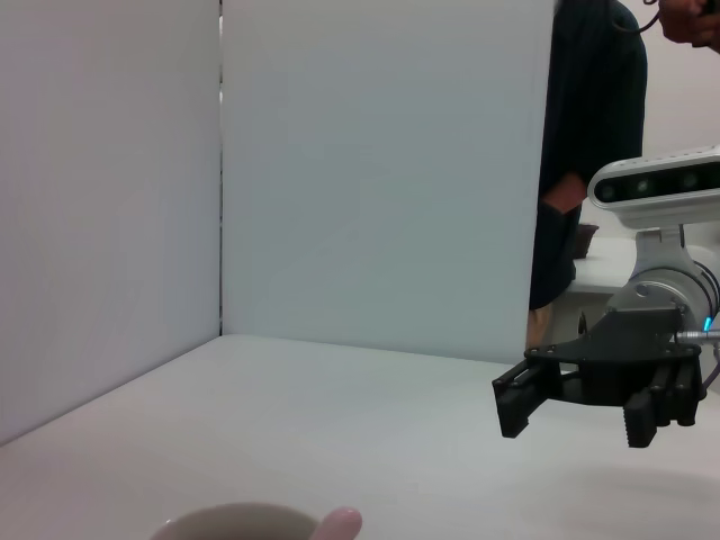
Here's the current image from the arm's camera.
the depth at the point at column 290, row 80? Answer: The camera is 830 mm from the point at column 290, row 80.
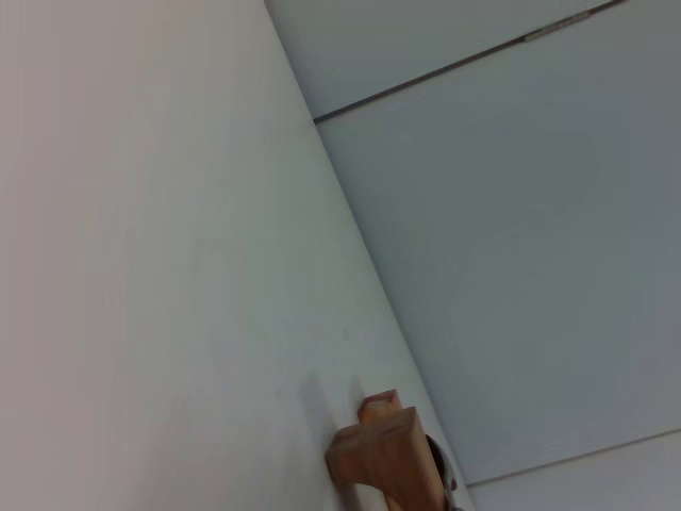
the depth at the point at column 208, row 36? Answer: The camera is 262 mm from the point at column 208, row 36.
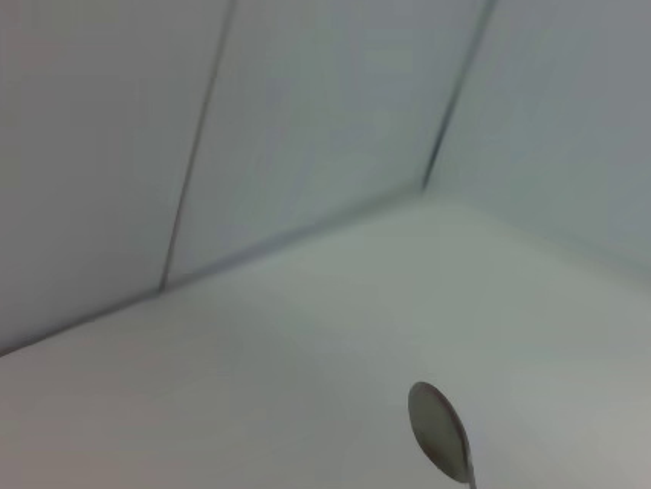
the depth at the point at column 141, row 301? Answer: The camera is 609 mm from the point at column 141, row 301.
